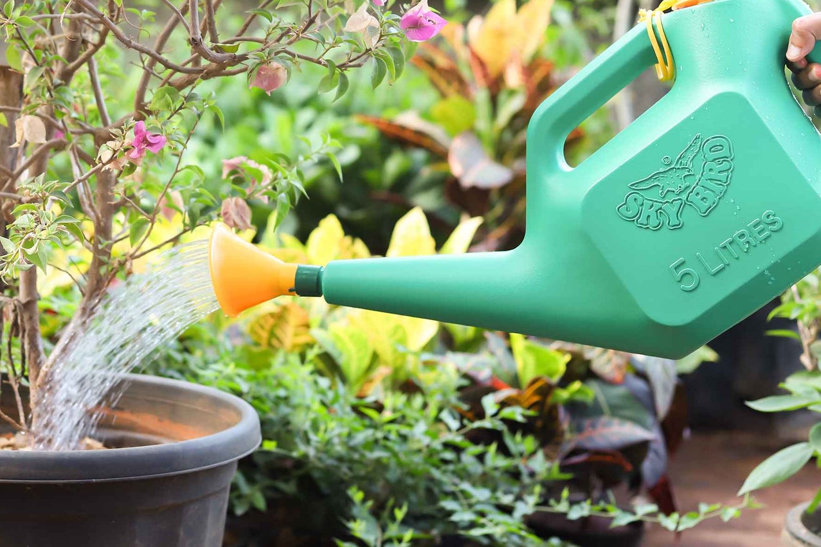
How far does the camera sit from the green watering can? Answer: 121 cm.
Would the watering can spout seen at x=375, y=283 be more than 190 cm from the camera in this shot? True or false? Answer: False.
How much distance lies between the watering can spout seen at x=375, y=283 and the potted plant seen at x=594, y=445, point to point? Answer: 78 cm.
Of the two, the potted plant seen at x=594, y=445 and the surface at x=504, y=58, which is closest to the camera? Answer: The potted plant seen at x=594, y=445.
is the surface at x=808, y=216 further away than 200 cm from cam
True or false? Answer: False.
